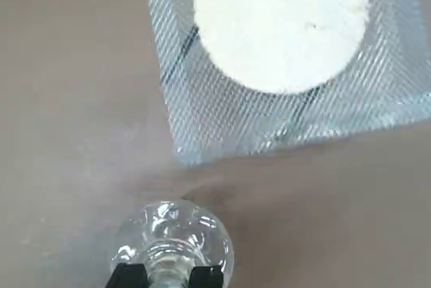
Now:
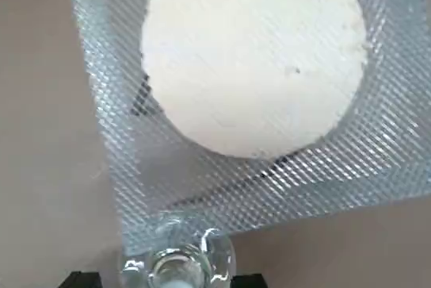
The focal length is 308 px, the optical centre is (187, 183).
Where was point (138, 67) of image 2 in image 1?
[190, 19]
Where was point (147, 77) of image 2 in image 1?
[197, 27]
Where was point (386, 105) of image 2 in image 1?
[382, 53]
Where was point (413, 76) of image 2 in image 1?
[404, 30]
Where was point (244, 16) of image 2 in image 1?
out of view
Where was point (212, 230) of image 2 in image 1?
moved
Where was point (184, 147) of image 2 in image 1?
[225, 84]
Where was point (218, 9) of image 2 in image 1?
out of view
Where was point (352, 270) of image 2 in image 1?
[352, 227]
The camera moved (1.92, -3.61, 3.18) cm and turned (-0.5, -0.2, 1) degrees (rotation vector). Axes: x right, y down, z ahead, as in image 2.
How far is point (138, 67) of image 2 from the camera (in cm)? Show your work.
In image 1: (190, 19)
Lens distortion: small
Without the rotation = (190, 19) rotated by (0.5, 0.2, -1) degrees = (188, 15)
Disparity in y = 15 - 67 = -52 px
Pixels from centre = 15 - 183 = -168 px
Depth = (focal length · move down - pixels from centre · move ahead) / disparity = (308 · (-3.61) - (-168) · 3.18) / (-52) = (-1111.88 - (-534.24)) / (-52) = -577.64 / (-52) = 11.1 cm
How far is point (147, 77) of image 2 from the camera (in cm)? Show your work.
In image 1: (197, 27)
Lens distortion: small
Without the rotation = (197, 27) rotated by (0.5, 0.2, -1) degrees = (195, 23)
Disparity in y = 23 - 77 = -54 px
Pixels from centre = 23 - 183 = -160 px
Depth = (focal length · move down - pixels from centre · move ahead) / disparity = (308 · (-3.61) - (-160) · 3.18) / (-54) = (-1111.88 - (-508.8)) / (-54) = -603.08 / (-54) = 11.2 cm
